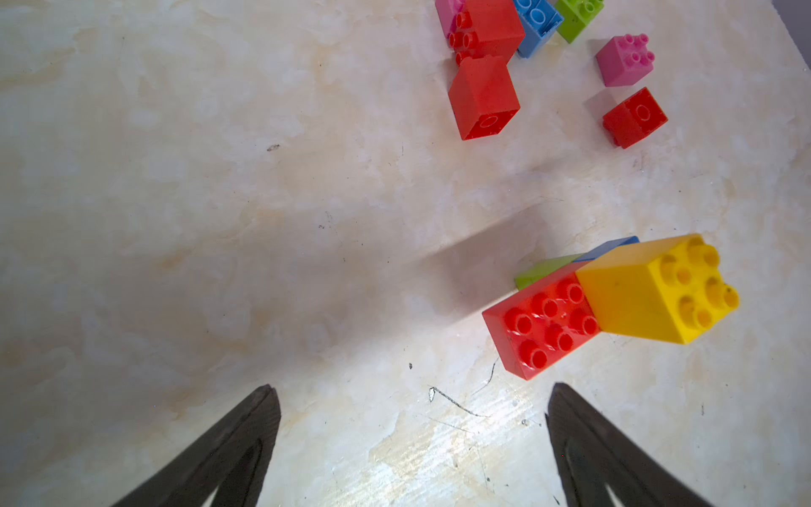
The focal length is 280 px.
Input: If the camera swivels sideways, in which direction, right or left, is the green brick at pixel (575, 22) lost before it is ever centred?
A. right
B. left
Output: B. left
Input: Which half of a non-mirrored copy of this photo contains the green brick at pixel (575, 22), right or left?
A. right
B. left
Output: A. right
